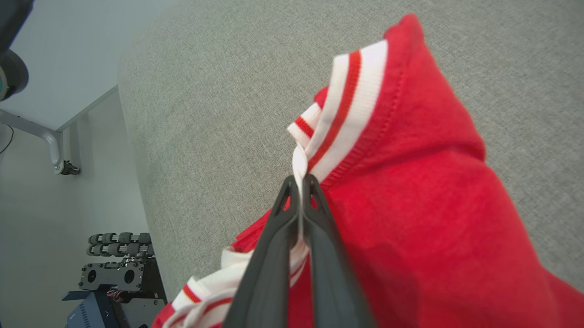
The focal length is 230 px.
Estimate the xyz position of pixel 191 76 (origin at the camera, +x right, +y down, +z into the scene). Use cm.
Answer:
(-11.4, -9.8, 25.5)

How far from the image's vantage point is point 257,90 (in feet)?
0.700

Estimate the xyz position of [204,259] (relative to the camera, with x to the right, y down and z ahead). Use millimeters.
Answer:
(-68, 76, 176)

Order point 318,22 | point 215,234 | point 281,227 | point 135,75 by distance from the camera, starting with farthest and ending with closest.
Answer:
point 135,75
point 318,22
point 215,234
point 281,227

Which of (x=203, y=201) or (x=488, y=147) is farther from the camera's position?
(x=203, y=201)

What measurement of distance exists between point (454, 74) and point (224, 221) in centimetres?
20.8

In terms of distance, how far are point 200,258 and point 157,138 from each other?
0.467ft

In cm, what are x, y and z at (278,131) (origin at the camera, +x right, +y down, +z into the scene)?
(-1.0, -2.6, 18.8)

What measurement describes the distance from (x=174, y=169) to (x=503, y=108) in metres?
0.269

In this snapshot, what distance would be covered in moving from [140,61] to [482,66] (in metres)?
0.395

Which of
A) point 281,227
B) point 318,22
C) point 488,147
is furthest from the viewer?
point 318,22

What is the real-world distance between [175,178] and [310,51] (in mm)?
177

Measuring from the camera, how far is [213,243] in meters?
0.177

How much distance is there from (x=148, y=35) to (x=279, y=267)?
0.415m

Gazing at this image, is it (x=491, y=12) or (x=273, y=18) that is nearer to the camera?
(x=491, y=12)

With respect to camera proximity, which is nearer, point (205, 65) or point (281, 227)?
point (281, 227)

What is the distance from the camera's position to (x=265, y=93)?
0.685 feet

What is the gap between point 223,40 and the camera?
0.260 m

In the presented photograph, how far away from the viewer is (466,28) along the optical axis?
0.585ft

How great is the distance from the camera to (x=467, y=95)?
155 mm

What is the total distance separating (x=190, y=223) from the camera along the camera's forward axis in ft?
0.631

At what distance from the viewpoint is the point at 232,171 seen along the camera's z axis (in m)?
0.191

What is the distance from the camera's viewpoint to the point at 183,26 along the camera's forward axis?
30.6 centimetres
